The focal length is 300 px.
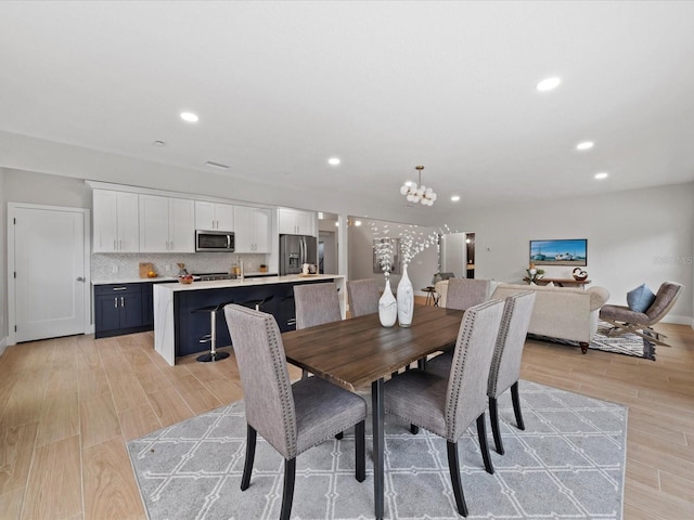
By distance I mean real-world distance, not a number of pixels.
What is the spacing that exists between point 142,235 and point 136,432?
11.2 ft

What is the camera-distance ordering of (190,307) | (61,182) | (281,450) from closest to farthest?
(281,450)
(190,307)
(61,182)

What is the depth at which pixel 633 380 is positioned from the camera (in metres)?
2.96

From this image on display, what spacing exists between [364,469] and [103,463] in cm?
159

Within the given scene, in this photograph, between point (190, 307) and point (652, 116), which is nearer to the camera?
point (652, 116)

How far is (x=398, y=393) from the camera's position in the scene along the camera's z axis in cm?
167

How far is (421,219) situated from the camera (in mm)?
8625

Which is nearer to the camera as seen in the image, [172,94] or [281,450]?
[281,450]

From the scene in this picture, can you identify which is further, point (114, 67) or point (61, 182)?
point (61, 182)

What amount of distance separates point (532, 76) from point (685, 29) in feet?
2.43

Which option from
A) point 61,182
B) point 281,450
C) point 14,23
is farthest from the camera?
point 61,182

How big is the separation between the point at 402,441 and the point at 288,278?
2917mm

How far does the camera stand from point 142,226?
4602mm

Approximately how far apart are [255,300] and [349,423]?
2679mm

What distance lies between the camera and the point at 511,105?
2.56 m

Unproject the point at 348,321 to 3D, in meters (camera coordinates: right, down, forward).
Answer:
(0.01, 0.49, 2.38)

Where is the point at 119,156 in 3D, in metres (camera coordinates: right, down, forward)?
(-3.00, -1.37, 3.92)

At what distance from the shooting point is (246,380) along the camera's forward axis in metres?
1.49

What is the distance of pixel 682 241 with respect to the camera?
5500 mm

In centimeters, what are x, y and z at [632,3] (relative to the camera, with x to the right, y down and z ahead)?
(146, -131, 152)

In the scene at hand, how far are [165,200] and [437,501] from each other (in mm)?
5173

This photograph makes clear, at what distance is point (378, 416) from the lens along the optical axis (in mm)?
1461

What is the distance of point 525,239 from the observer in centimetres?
738
